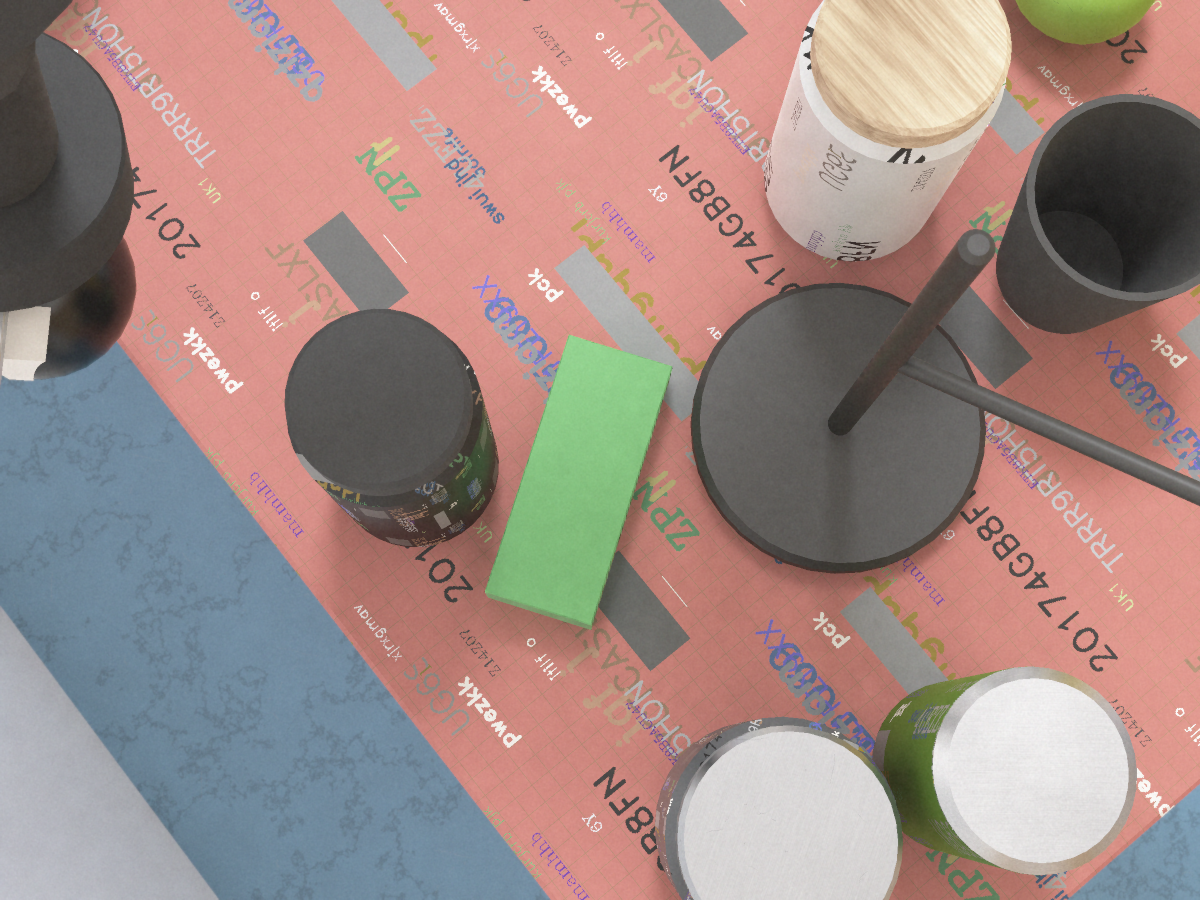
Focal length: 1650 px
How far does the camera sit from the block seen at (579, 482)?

641 mm

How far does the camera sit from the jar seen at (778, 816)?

538 mm

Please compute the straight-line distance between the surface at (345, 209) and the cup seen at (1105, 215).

314 mm

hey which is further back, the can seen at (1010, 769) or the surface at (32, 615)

The surface at (32, 615)

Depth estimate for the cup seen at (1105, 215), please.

676 mm

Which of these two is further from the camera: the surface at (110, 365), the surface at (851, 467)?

The surface at (110, 365)

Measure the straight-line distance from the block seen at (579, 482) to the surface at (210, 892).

1017 mm

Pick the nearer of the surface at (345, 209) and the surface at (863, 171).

The surface at (863, 171)

